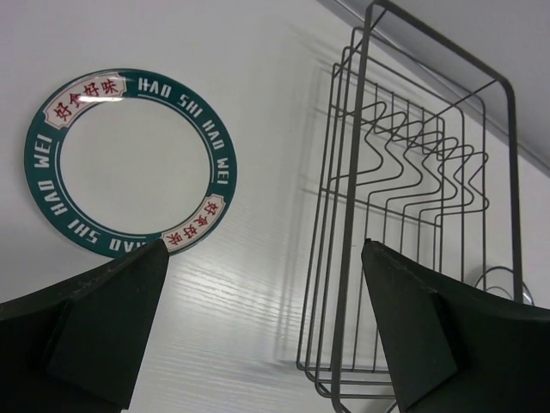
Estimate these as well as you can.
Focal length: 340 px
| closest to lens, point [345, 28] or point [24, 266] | point [24, 266] |
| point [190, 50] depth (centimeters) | 36.0 |
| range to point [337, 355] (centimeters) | 27.7 |
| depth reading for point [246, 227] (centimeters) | 35.6 |
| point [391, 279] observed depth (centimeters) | 11.6 |
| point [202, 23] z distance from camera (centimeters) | 37.2 |
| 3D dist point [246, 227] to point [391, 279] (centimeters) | 25.1 |
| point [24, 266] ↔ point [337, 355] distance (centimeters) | 26.2 |
